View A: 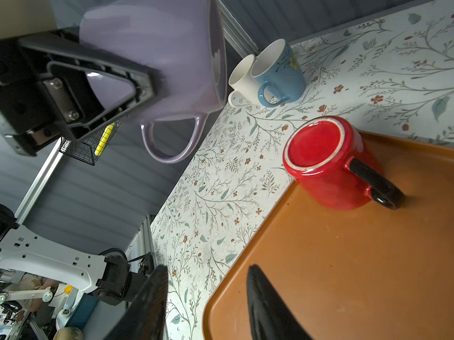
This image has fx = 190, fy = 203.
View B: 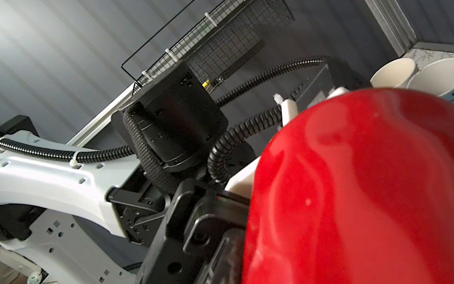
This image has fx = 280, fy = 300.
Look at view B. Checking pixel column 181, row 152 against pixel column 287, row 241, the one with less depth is pixel column 287, row 241.
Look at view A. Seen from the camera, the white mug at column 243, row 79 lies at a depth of 44.1 centimetres.
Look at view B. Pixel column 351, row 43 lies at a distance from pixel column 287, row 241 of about 74.1 centimetres.
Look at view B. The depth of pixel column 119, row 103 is 71.0 centimetres.
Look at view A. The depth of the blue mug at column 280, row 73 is 37.2 centimetres.
